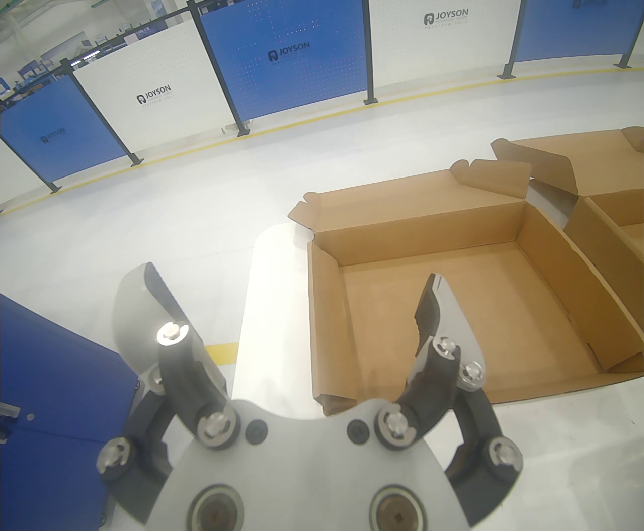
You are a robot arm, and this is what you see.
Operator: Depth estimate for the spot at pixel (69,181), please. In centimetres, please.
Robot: 337
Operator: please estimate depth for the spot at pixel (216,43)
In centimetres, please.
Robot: 218
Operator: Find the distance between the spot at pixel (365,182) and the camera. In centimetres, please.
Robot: 175
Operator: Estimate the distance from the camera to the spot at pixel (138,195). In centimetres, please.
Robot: 250
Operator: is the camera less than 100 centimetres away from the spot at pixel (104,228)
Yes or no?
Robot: no
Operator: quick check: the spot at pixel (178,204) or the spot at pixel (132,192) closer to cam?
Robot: spot at pixel (178,204)
